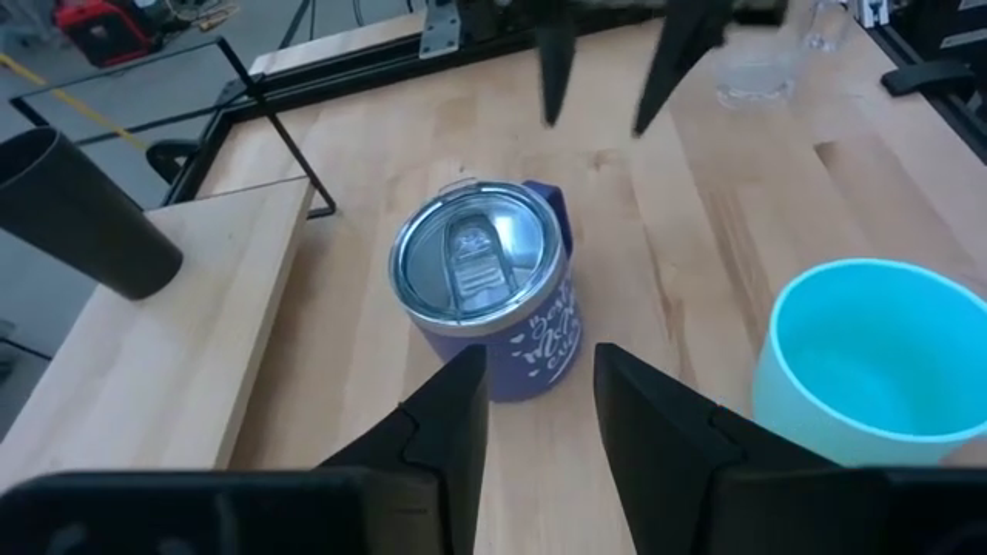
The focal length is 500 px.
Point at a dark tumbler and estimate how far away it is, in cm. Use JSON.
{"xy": [70, 213], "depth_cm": 34.9}
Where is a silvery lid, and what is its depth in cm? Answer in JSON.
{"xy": [478, 245], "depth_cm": 28.1}
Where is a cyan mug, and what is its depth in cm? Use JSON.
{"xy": [872, 364], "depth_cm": 26.6}
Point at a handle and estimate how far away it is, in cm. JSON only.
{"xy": [549, 191], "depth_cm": 31.7}
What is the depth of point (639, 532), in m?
0.083
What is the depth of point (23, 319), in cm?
191.1
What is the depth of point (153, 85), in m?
3.020
